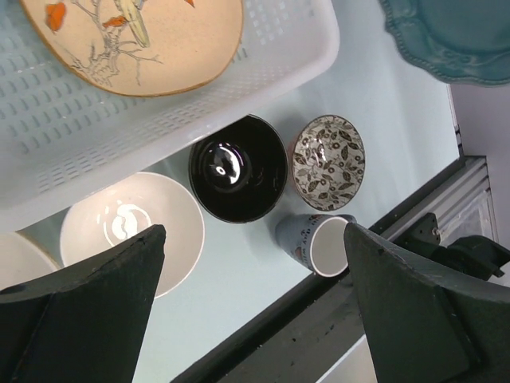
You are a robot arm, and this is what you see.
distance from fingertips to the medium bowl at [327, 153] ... 30 centimeters
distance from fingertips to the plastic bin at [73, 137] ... 23 centimeters
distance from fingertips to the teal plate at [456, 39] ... 29 centimeters
